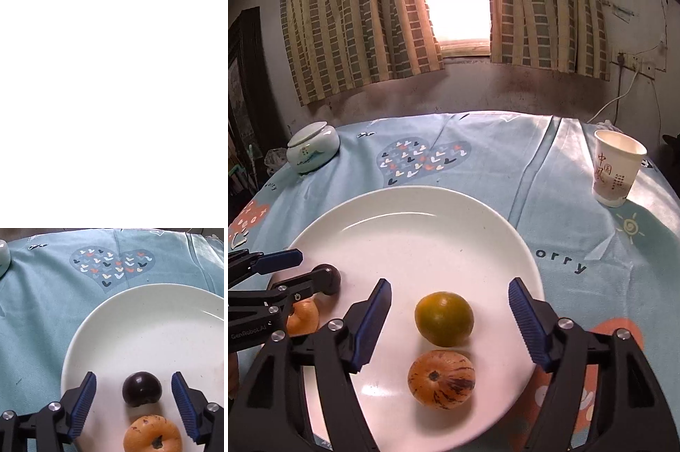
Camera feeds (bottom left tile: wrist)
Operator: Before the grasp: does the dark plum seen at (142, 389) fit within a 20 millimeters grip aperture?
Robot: no
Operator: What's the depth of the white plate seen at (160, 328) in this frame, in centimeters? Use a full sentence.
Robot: The z-distance from the camera to the white plate seen at (160, 328) is 19.9 centimeters.
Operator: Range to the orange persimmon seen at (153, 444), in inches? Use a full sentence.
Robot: The orange persimmon seen at (153, 444) is at a depth of 3.7 inches.
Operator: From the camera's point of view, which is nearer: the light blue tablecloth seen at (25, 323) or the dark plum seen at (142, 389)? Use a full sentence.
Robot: Between the dark plum seen at (142, 389) and the light blue tablecloth seen at (25, 323), the nearer to the camera turns out to be the dark plum.
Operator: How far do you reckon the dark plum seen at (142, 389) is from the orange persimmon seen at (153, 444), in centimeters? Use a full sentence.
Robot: The real-world distance between the dark plum seen at (142, 389) and the orange persimmon seen at (153, 444) is approximately 4.4 centimeters.
